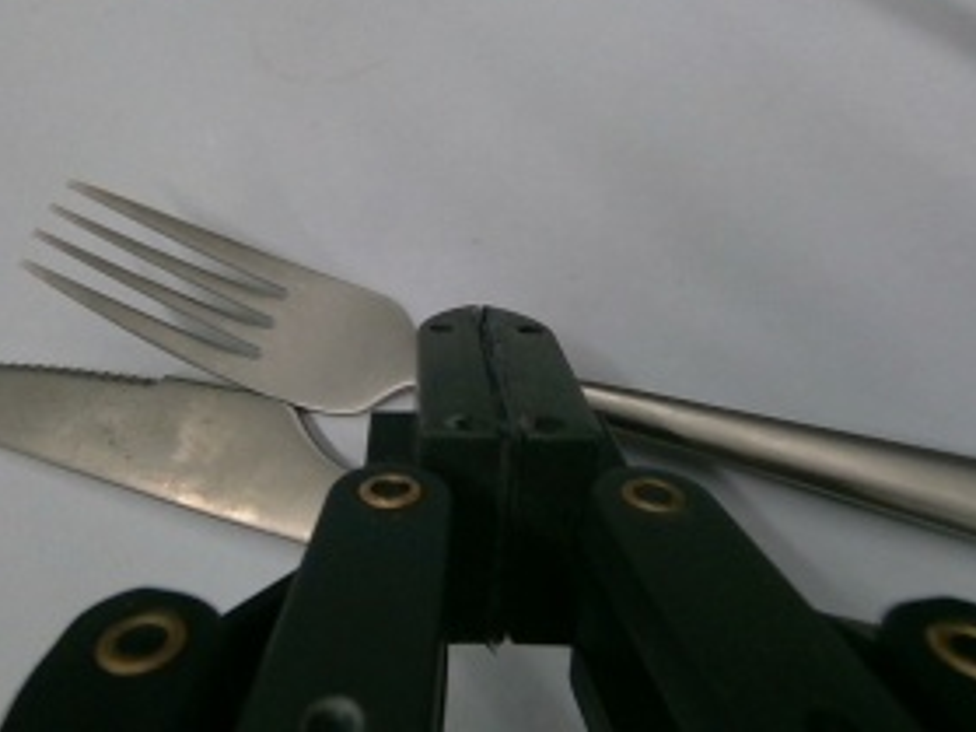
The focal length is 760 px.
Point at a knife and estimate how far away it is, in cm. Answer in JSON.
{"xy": [208, 446], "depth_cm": 12.4}
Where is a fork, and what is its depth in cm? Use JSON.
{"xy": [295, 334], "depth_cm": 13.0}
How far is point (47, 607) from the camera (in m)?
0.119
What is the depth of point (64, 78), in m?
0.175
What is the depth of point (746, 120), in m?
0.130
